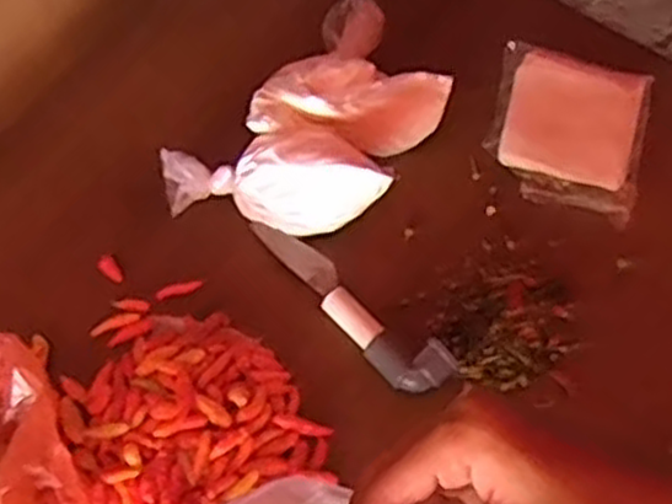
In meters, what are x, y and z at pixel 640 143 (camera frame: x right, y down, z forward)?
(0.258, -0.092, 0.764)

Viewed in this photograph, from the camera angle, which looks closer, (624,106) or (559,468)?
(559,468)

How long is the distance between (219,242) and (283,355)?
0.109 meters

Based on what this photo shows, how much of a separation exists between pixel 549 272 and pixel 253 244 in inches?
9.49

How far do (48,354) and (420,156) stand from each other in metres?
0.344

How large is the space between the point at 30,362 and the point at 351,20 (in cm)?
40.1

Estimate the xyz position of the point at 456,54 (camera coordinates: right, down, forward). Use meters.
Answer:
(0.112, -0.183, 0.841)

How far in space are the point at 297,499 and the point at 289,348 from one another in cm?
17.7

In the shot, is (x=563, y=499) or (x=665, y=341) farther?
(x=665, y=341)

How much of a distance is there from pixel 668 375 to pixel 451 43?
1.167 ft

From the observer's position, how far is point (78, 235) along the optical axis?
765 mm

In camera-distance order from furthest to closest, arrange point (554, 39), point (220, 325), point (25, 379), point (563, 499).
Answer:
point (554, 39) > point (220, 325) > point (25, 379) > point (563, 499)

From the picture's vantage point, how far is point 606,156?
2.490ft

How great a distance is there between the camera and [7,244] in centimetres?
78.4

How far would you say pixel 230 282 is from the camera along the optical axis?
0.735 m

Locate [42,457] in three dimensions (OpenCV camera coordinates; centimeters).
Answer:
(-18.9, 13.2, 59.0)

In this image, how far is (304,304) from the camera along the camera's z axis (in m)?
0.726

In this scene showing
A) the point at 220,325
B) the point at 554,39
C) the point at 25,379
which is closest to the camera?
the point at 25,379

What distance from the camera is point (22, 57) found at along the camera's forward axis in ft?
2.891

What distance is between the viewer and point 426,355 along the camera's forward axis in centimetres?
68.0

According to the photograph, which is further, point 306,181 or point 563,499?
point 306,181

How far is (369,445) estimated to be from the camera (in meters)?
0.680

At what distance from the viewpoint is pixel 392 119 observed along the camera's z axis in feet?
2.462
